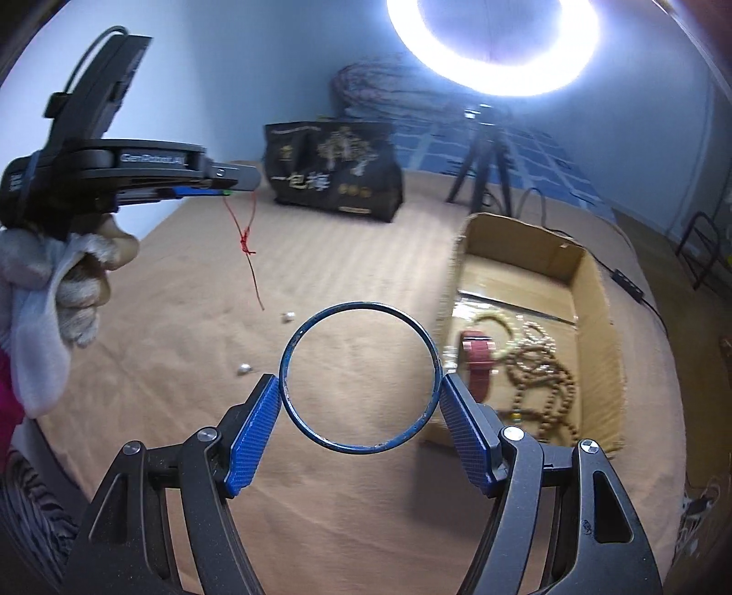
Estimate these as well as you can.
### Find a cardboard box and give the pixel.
595,293

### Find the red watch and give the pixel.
478,355

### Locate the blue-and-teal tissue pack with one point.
No blue-and-teal tissue pack visible.

